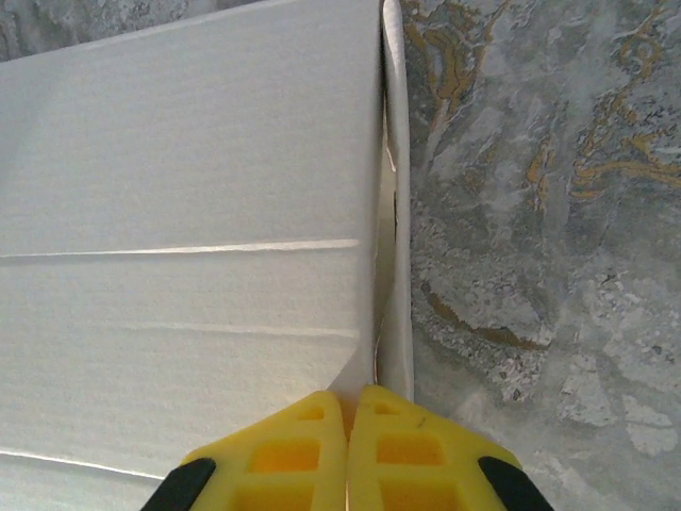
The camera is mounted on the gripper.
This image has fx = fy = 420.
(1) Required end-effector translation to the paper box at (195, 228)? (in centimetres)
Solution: left 4.7 cm; up 2.4 cm; forward 5.4 cm
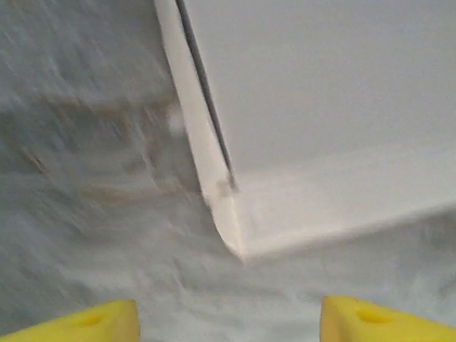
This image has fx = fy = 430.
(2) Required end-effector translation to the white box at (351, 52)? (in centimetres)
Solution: right 5.6 cm; up 3.3 cm; forward 12.5 cm
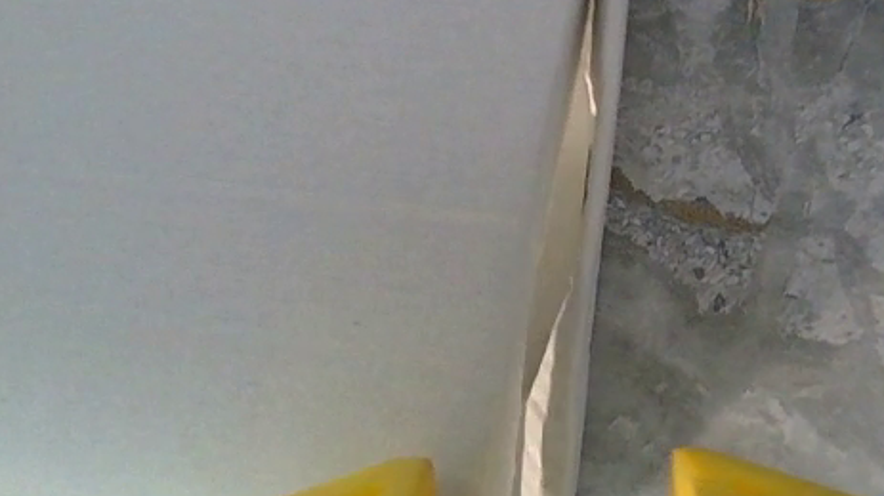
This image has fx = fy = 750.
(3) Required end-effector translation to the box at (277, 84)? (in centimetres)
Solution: left 4.8 cm; up 3.6 cm; forward 5.9 cm
